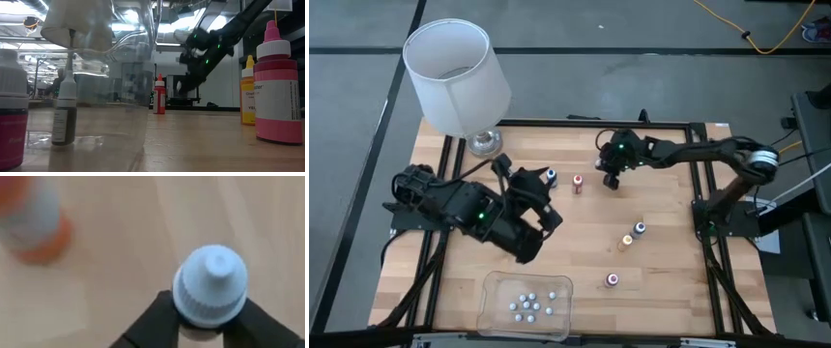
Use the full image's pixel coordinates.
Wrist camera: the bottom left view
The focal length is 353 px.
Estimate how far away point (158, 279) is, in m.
0.173
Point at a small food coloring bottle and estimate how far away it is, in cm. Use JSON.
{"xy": [211, 285], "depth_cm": 7.5}
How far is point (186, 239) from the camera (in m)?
0.180
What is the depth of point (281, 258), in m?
0.176
